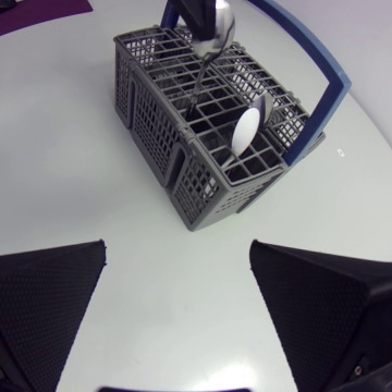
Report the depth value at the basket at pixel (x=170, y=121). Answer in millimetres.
204 millimetres
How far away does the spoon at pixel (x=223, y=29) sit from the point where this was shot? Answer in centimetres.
12.5 centimetres
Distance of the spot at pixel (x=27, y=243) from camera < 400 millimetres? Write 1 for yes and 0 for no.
1
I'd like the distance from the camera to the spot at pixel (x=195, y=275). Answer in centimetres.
26.1 centimetres
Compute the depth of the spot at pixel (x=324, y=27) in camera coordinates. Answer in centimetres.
53.6 centimetres
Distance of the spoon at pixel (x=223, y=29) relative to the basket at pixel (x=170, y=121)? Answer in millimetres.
96 millimetres
